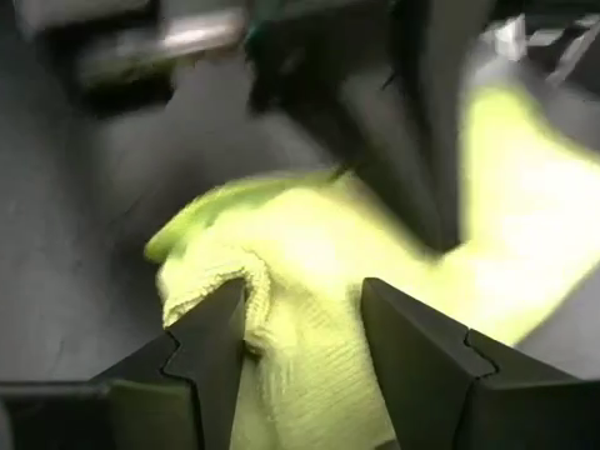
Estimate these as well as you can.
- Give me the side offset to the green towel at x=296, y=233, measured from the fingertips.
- 0.1 cm to the left
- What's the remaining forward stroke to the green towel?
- ~2.8 cm
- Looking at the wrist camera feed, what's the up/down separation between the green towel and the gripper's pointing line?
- 0.9 cm up
